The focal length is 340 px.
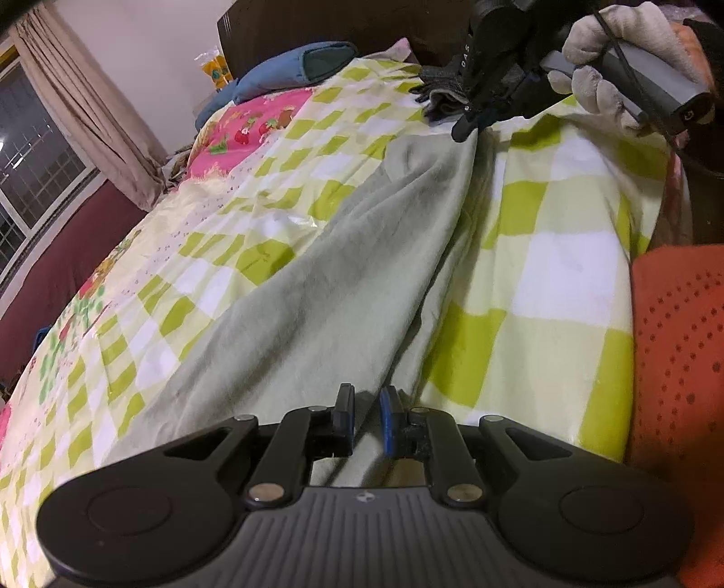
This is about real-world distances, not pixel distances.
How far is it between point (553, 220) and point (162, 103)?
2547 millimetres

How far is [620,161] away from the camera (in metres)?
0.190

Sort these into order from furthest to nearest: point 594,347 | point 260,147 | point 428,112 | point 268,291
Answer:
point 260,147
point 428,112
point 268,291
point 594,347

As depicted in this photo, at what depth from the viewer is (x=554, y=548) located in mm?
39

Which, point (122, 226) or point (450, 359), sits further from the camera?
point (122, 226)

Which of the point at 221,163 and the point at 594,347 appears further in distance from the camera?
the point at 221,163

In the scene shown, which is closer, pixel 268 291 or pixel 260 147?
pixel 268 291

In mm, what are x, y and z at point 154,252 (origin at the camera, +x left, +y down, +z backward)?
(457, -138, -622)

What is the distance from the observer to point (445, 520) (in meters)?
0.052

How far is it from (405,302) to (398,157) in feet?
0.709

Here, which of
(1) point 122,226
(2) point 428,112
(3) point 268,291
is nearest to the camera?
(3) point 268,291

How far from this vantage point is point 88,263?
5.079ft

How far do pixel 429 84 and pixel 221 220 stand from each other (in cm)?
40.8

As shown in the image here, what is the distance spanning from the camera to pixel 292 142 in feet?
1.972

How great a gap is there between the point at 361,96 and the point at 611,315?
62.4 centimetres

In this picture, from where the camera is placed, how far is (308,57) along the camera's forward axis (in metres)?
0.617

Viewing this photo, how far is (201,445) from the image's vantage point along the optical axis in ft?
0.259

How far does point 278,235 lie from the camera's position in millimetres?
345

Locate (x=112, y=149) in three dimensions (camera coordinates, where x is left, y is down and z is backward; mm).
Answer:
(1563, -1034, -1460)

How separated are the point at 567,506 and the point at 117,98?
2615 millimetres

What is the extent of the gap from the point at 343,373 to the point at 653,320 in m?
0.160

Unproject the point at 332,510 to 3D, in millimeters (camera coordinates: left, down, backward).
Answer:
(6, 36, -55)

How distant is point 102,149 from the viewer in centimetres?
141.2
